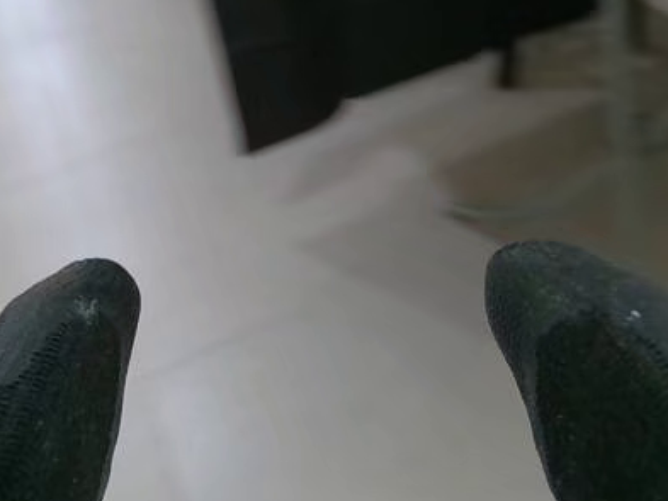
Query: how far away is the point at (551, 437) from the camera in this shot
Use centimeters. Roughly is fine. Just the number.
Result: 9
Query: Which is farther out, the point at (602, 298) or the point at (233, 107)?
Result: point at (233, 107)
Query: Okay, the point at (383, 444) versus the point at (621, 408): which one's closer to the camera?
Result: point at (621, 408)
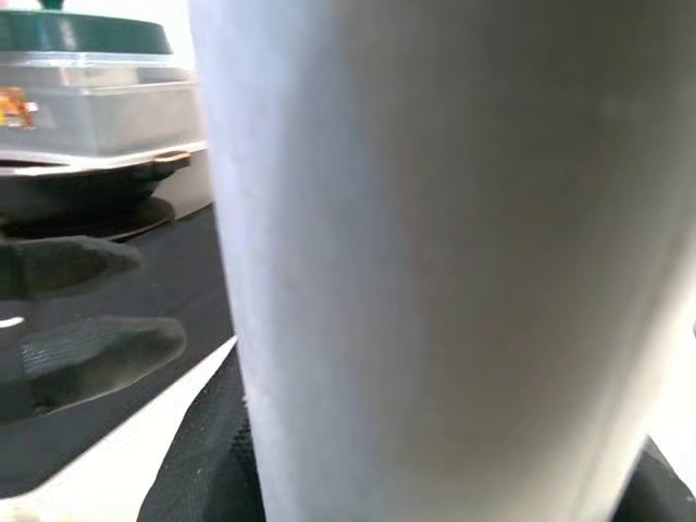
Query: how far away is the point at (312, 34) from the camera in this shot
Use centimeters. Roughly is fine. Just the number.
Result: 5
